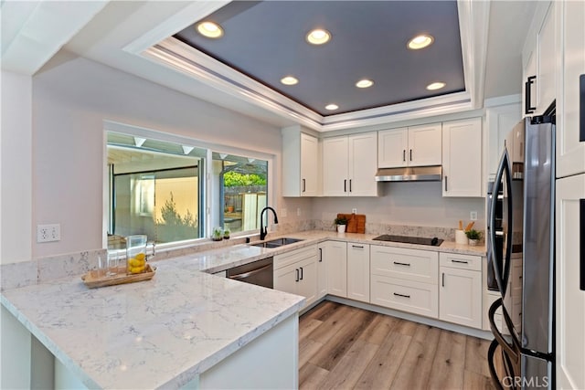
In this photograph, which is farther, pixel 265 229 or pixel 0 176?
pixel 265 229

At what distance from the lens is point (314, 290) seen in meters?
3.40

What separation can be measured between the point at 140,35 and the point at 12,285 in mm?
1627

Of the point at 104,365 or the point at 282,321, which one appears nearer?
the point at 104,365

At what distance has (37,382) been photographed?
1.61 meters

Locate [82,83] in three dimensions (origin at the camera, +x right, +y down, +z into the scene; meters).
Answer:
(-1.44, -0.77, 1.91)

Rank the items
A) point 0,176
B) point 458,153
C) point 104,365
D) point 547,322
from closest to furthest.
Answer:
point 104,365 < point 547,322 < point 0,176 < point 458,153

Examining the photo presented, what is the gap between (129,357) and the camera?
874 mm

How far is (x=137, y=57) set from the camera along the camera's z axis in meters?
1.88

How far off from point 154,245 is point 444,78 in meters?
2.98

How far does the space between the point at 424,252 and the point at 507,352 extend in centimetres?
173

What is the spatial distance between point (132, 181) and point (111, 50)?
40.7 inches

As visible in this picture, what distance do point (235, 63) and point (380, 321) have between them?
3035mm

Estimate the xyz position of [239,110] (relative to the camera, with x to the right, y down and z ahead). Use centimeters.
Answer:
(-58, -92, 300)

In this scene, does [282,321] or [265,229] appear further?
[265,229]

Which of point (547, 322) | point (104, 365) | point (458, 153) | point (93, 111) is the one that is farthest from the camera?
point (458, 153)

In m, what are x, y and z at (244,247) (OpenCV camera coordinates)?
(-0.50, 0.56, 2.90)

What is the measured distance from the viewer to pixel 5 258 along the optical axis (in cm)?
158

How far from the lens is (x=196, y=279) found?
170cm

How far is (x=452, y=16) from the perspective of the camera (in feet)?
5.55

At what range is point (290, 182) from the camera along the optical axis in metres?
3.78

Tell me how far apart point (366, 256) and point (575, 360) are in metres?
2.52

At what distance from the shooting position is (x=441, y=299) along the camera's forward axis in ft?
9.59
